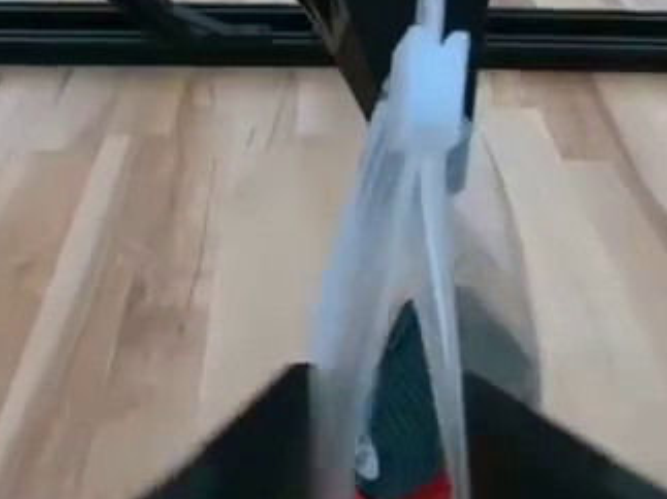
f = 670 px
Relative to the camera, point (486, 448) sits at a depth of 8.4 cm.
Seen from the camera, point (601, 89) lies at a depth of 51.0 cm.
Between point (21, 130) and point (71, 248), the object deeper in the scene is point (21, 130).
When point (587, 438) and point (19, 52) are compared by camera distance, the farther is point (19, 52).
The distance from the camera to point (659, 238) is 38.7 cm.
The direct distance between point (659, 238) and point (71, 248) works out to 33.4 cm.
